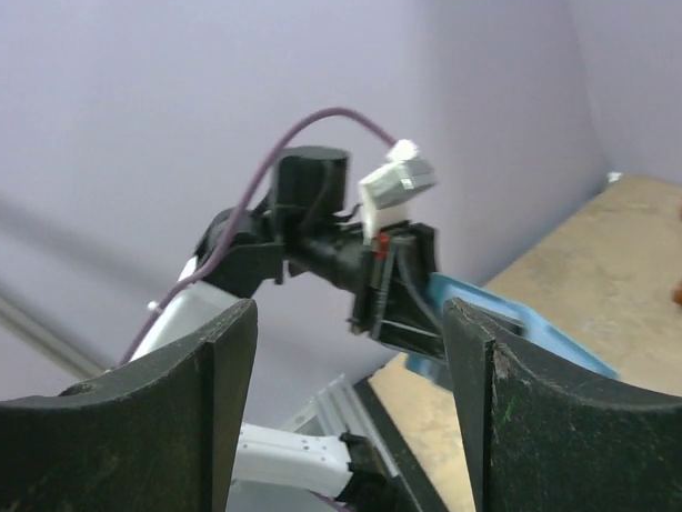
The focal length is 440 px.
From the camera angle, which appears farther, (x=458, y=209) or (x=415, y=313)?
(x=458, y=209)

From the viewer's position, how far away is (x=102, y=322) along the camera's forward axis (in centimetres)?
69.9

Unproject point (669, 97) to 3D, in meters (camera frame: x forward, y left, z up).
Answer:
(0.710, -0.550, 0.266)

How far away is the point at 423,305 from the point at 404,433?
18.79 inches

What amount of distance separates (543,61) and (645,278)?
424 mm

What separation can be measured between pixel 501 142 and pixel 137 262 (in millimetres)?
677

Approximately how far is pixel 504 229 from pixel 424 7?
0.46 meters

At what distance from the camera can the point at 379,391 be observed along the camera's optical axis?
2.730ft

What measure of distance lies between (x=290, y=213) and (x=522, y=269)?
24.21 inches

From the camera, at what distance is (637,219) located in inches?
30.71

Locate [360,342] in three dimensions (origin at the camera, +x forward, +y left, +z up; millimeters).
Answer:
(894, -40, -178)

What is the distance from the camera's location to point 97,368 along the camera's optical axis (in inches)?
27.54

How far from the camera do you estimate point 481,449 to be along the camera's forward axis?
105mm

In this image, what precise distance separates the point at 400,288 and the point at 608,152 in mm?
813

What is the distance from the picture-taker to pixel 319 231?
1.311 ft

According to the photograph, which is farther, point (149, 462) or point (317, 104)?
point (317, 104)

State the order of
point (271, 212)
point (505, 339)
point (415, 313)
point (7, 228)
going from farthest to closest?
point (7, 228), point (271, 212), point (415, 313), point (505, 339)

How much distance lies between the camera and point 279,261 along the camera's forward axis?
0.39 metres

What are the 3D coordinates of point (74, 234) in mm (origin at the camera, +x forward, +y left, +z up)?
(633, 383, 30)

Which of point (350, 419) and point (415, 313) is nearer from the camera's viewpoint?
point (415, 313)

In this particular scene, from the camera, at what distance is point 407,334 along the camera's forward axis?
0.36 metres

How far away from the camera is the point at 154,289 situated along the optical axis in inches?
27.72

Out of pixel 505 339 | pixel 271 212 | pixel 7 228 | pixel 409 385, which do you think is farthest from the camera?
pixel 409 385
